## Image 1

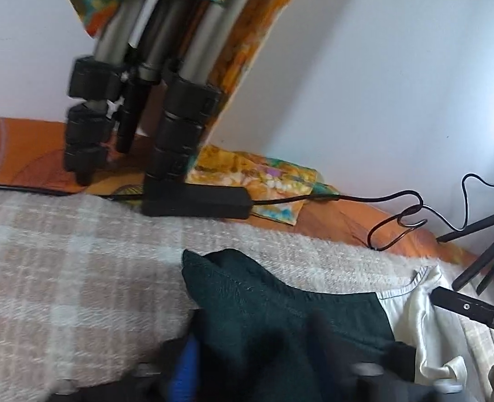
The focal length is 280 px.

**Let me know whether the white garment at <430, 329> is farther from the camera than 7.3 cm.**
Yes.

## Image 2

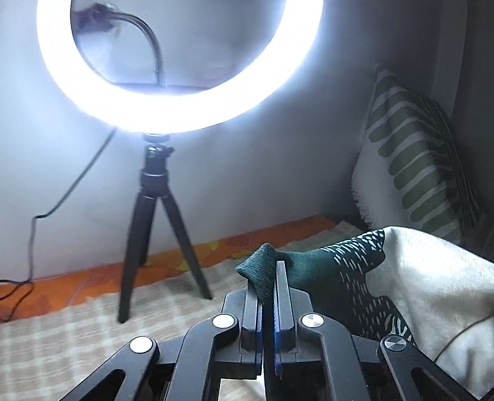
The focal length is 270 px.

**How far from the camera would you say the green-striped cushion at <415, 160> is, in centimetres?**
Roughly 48.2 cm.

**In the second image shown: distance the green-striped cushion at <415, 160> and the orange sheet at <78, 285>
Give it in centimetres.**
Roughly 63.8 cm.

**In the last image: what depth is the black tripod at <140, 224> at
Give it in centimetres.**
Roughly 25.4 cm.

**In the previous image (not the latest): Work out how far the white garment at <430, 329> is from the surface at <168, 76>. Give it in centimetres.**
Roughly 25.1 cm.

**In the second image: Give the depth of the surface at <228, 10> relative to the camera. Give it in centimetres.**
Roughly 25.5 cm.

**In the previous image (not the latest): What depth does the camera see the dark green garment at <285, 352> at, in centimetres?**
Roughly 11.3 cm.

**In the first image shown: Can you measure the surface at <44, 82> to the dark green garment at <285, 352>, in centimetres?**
Roughly 23.1 cm.

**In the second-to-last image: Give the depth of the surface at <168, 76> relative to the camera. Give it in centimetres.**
Roughly 12.1 cm.

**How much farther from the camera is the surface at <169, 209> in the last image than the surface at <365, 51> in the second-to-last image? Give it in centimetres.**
9.4 cm.

